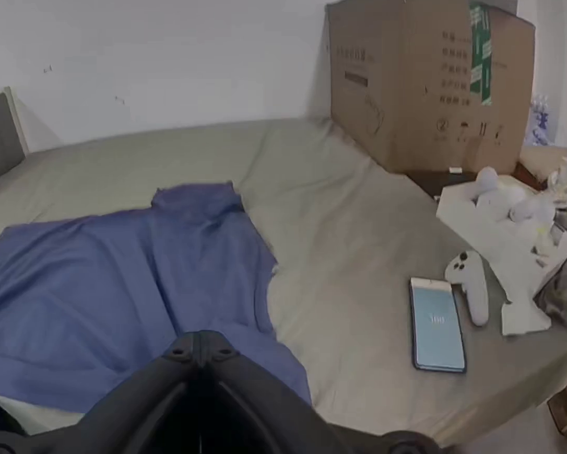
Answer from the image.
Q: Between the point at (196, 322) and the point at (210, 158), how far is it? Report lengths in centimeters. Number only.
A: 60
Q: Checking: how far is the point at (28, 369) from my camera right now? Report lengths in centimeters. Number only.
A: 24
Q: Quick one: depth of the point at (210, 158)? Report lengths in centimeters. Number only.
A: 84
Q: So which is further, the point at (196, 322) or the point at (381, 410)?
A: point at (196, 322)
Q: Guess how far the point at (244, 58) is from the lens. Report lengths in centimeters. Number only.
A: 108
Q: how far apart the point at (326, 74) and the point at (281, 238)
Report lengths in centimeters. Number only.
A: 95
Q: Tell which is farther away: the point at (281, 238) or the point at (326, 74).
A: point at (326, 74)
